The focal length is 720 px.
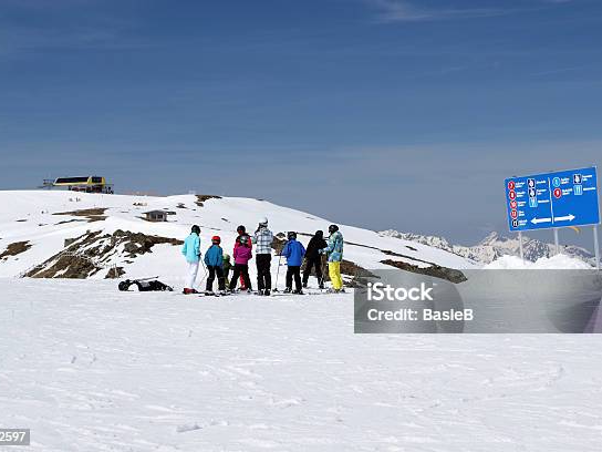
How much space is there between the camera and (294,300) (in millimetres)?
19468

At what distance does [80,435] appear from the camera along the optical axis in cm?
619

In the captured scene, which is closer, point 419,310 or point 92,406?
point 92,406

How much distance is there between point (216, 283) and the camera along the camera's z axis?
85.8 ft

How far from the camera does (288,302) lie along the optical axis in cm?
1889

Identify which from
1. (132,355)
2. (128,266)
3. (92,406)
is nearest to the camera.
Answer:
(92,406)

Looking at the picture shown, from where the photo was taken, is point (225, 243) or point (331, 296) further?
point (225, 243)

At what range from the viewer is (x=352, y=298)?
1978cm

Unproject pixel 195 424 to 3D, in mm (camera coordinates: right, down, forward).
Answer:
(-979, 1841, 6666)

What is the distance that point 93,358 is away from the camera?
1029cm

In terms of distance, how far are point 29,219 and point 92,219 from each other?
1284 centimetres

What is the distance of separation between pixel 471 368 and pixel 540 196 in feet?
68.3

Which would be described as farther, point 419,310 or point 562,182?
point 562,182

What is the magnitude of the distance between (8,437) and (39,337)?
645 cm

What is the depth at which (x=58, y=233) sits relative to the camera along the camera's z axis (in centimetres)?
5561

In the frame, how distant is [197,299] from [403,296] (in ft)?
27.1

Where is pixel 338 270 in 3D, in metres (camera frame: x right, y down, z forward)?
(1.09, 1.32, 21.23)

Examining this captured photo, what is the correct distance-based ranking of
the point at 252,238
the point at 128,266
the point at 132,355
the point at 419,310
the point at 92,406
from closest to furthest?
the point at 92,406
the point at 132,355
the point at 419,310
the point at 252,238
the point at 128,266

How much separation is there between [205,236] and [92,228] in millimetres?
11283

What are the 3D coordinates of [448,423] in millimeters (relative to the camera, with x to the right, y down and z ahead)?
(1373, 1837, 6714)

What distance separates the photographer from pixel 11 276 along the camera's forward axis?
1749 inches

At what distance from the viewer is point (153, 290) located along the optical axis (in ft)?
74.1

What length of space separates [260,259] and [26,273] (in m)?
29.0
